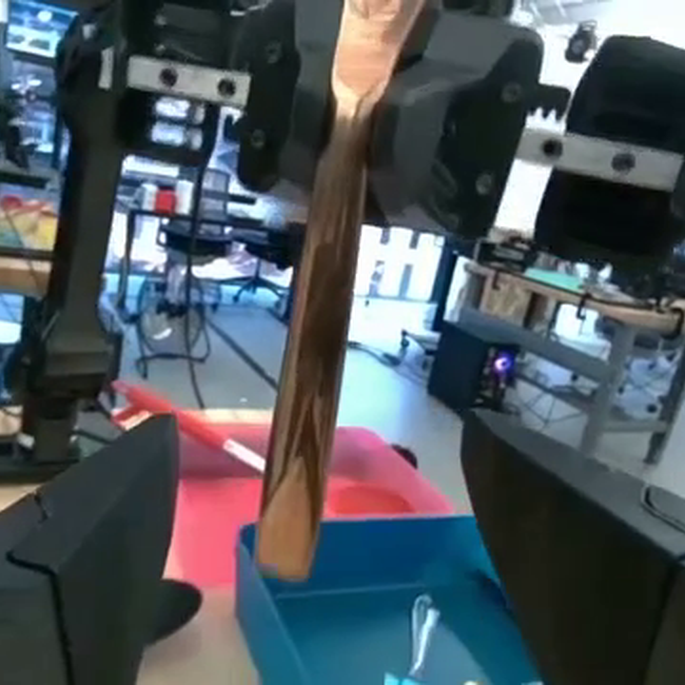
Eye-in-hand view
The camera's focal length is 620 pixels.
Prompt: gap between jaw tips and the long brown wooden utensil near (316, 286) (inches)? Number only.
Response: 1.6

